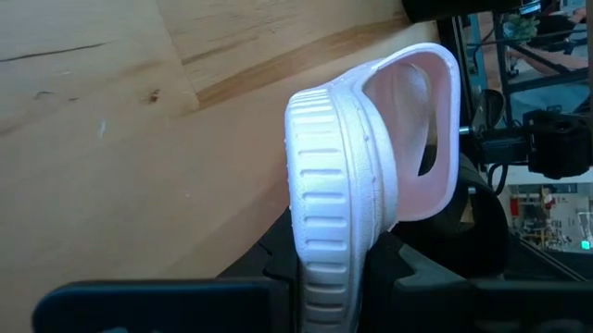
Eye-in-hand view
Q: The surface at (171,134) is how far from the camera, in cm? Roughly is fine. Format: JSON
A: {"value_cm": 10}
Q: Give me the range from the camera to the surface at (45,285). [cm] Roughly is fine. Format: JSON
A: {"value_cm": 7}
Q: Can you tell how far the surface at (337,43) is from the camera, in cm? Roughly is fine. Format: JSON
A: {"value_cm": 19}
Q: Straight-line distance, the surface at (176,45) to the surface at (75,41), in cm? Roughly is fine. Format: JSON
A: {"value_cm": 3}
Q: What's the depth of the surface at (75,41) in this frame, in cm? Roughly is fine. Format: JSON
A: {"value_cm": 8}
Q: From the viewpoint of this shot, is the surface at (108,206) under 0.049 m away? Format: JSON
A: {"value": false}
